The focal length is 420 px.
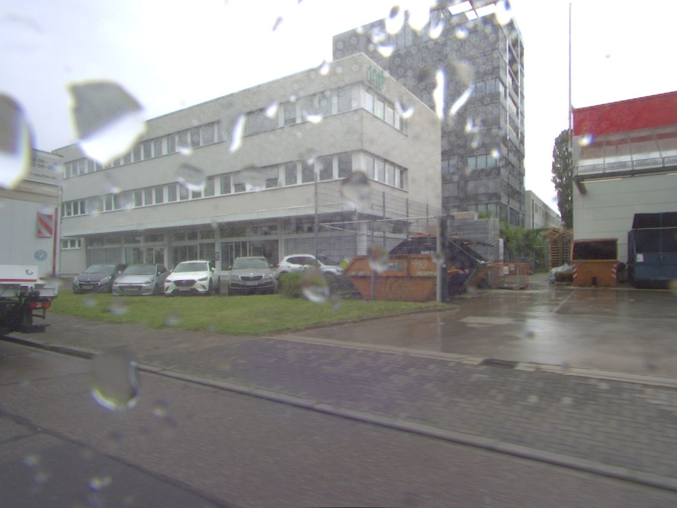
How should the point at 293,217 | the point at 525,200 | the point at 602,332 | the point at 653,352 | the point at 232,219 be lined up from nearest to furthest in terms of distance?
the point at 653,352, the point at 602,332, the point at 293,217, the point at 232,219, the point at 525,200

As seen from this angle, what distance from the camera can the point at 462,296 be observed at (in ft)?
49.6

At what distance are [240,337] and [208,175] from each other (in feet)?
79.3

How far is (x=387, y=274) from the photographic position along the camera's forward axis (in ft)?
44.0

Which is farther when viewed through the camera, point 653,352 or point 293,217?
point 293,217

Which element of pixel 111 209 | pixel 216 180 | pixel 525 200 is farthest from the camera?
pixel 525 200

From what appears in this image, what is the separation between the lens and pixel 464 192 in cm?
6007

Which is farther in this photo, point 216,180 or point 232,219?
point 216,180

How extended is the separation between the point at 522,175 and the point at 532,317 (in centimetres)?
6912

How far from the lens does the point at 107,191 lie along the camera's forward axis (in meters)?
37.7

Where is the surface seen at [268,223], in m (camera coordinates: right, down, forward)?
(-4.51, -1.89, 26.76)

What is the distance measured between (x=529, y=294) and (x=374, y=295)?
262 inches

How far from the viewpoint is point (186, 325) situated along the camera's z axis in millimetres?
9670

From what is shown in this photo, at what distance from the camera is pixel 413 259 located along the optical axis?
1297cm

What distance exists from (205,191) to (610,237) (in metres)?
25.9

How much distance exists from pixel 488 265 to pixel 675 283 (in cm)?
769

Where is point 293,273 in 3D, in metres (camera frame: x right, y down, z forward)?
(-2.28, 0.93, 20.94)

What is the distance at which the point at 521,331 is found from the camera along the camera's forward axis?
26.1 feet

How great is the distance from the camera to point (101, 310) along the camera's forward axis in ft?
41.7

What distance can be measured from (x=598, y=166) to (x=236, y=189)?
21600mm

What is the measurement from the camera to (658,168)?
1606 centimetres

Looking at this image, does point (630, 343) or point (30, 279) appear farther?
point (30, 279)

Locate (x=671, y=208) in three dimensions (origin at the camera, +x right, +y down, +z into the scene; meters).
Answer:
(16.13, -2.10, 19.70)
